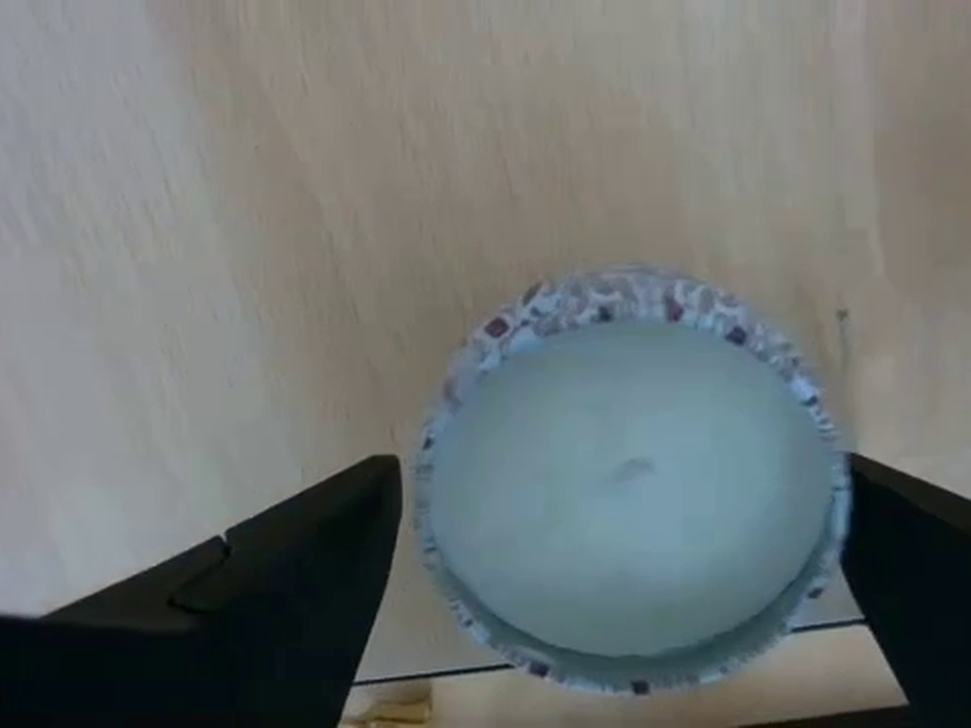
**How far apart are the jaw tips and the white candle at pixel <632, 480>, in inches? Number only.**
0.7

